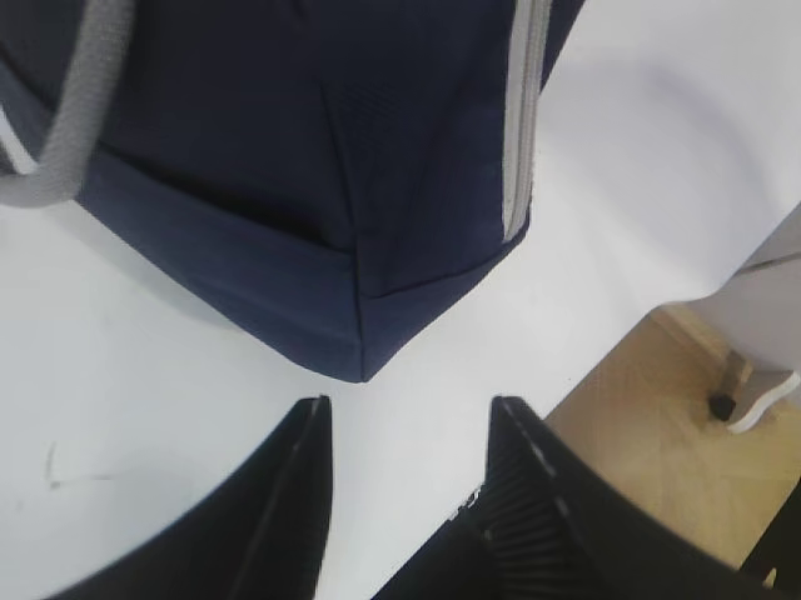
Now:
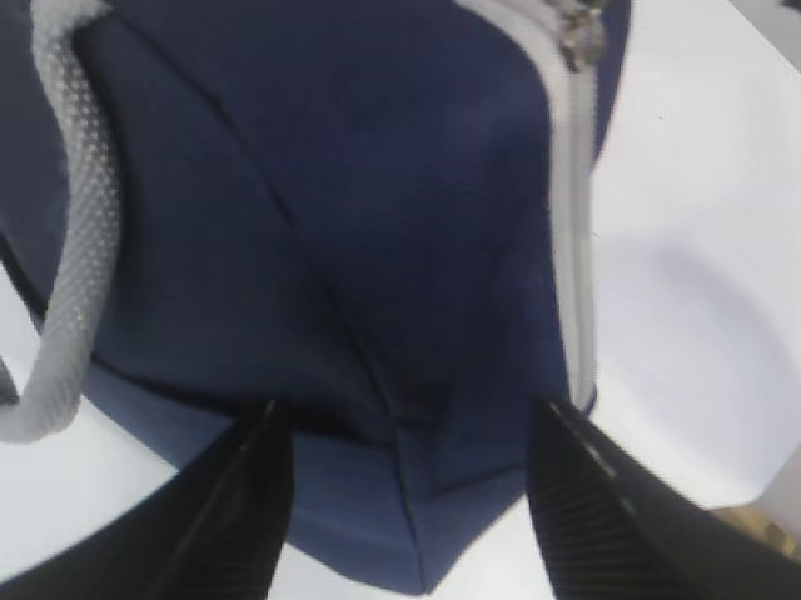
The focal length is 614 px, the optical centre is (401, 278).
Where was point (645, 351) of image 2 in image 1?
[615, 166]
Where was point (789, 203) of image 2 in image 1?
[769, 17]
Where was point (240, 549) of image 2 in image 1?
on the gripper
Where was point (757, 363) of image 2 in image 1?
[722, 175]
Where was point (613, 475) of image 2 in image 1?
on the gripper
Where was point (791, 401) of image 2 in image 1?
[750, 211]
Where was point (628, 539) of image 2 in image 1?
on the gripper
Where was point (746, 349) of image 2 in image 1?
[713, 163]
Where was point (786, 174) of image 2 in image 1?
out of view
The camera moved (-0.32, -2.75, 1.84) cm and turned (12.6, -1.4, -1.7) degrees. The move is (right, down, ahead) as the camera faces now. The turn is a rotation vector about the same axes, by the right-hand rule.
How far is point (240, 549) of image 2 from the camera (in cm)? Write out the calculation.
Match in image 1: it moves with the camera, so can't triangulate
Depth ≈ 8.8 cm
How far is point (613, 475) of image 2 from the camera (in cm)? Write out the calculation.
Match in image 1: it moves with the camera, so can't triangulate
Depth ≈ 8.7 cm
